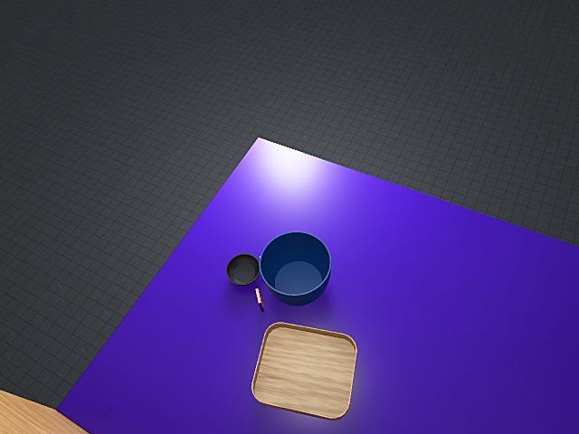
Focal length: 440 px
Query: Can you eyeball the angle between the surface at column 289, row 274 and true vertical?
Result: 90 deg.
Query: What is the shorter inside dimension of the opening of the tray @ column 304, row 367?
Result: 174 millimeters.
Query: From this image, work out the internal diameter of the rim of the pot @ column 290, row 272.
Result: 159 millimeters.
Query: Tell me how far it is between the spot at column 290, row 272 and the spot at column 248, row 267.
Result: 110 millimeters.
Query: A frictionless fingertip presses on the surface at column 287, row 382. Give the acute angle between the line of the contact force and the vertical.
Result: 0 deg.
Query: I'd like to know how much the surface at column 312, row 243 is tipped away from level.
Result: 86 deg.
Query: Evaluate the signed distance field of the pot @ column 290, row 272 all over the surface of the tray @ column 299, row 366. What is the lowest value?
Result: 42 millimeters.
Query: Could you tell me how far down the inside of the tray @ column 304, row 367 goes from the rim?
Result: 29 millimeters.
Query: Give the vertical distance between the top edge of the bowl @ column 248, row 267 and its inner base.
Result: 22 millimeters.
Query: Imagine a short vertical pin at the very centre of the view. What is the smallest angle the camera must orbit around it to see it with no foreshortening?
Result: 56 deg.
